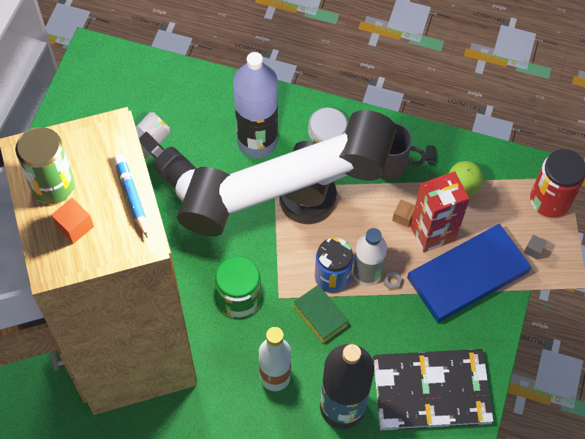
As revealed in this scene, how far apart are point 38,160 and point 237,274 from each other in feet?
2.180

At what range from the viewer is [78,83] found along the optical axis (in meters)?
2.508

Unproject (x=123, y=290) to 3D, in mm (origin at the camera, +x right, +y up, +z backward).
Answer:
(-255, -107, -1713)

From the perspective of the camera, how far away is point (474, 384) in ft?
7.192

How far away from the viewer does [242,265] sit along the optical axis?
86.06 inches

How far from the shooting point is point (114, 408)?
2.178 m

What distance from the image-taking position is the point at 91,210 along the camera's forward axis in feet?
5.561

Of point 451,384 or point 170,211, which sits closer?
point 451,384

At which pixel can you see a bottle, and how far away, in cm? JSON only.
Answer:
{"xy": [275, 361], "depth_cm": 206.2}

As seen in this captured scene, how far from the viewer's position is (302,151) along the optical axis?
2.105 metres

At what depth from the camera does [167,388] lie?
2.169 m

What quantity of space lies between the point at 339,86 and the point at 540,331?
93.7 centimetres

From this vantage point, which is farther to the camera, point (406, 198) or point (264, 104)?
point (406, 198)

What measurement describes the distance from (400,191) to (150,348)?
0.703 metres

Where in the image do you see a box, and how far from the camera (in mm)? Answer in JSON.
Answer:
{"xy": [439, 211], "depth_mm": 2170}

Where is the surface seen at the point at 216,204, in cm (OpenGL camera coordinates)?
(-13.9, 2.8, -208.5)

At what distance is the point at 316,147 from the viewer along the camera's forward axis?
2.101m

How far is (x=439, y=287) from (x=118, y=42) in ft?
3.014
